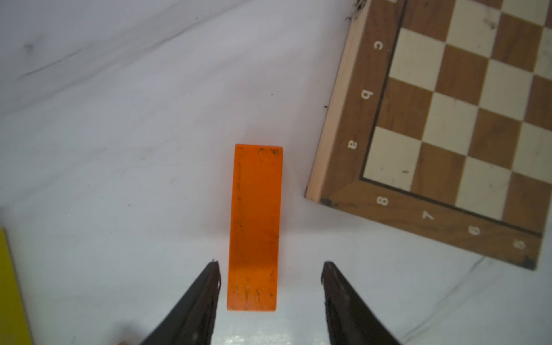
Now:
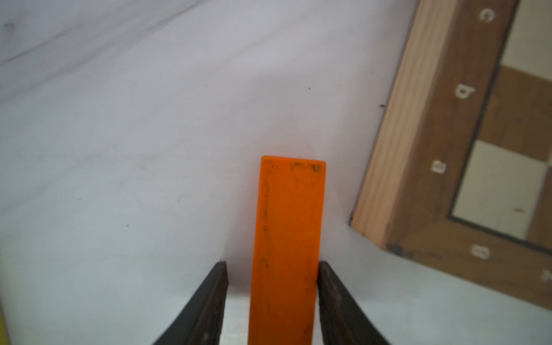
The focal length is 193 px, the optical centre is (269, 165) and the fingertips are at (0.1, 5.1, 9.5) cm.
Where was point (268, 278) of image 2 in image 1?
[242, 235]
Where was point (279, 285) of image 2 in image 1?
[251, 238]
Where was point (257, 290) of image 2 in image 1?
[234, 245]
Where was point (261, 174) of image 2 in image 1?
[235, 157]
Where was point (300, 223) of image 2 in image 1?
[265, 192]
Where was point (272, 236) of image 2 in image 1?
[244, 203]
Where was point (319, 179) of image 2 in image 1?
[278, 159]
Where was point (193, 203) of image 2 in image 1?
[183, 184]
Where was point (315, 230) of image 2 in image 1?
[276, 197]
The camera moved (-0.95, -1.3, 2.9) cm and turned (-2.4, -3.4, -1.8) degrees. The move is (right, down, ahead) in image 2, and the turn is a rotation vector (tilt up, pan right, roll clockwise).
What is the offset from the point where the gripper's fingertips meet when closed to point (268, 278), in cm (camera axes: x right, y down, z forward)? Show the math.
Same point in image 1: (242, 235)
Lens distortion: small
With the camera's turn undone = (242, 235) rotated by (2.4, 3.4, 1.8) degrees = (252, 225)
Parallax in y = 225 - 278 = -53 px
Pixels from centre = 225 - 165 = 60 px
Depth = (focal length * move down - pixels from centre * move ahead) / parallax = (193 * (-1.3) - 60 * 2.9) / (-53) = (-250.9 - 174) / (-53) = -424.9 / (-53) = 8.0 cm
Right of the camera ~ 0.0 cm
Down from the camera ~ 4.4 cm
Offset = (right, down, depth) - fingertips = (0.0, 4.4, 8.0) - (0.1, 5.1, 9.5) = (-0.1, -0.7, -1.5) cm
Would closing now pinch that exact spot? maybe
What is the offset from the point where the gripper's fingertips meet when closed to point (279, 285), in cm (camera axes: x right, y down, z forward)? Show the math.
Same point in image 1: (251, 238)
Lens distortion: small
With the camera's turn undone = (251, 238) rotated by (2.4, 3.4, 1.8) degrees = (261, 228)
Parallax in y = 228 - 285 = -57 px
Pixels from centre = 228 - 165 = 63 px
Depth = (focal length * move down - pixels from centre * move ahead) / parallax = (193 * (-1.3) - 63 * 2.9) / (-57) = (-250.9 - 182.7) / (-57) = -433.6 / (-57) = 7.6 cm
Right of the camera ~ 0.4 cm
Down from the camera ~ 4.4 cm
Offset = (right, down, depth) - fingertips = (0.4, 4.4, 7.6) - (0.1, 5.1, 9.5) = (0.3, -0.7, -1.9) cm
Would closing now pinch that exact spot? maybe
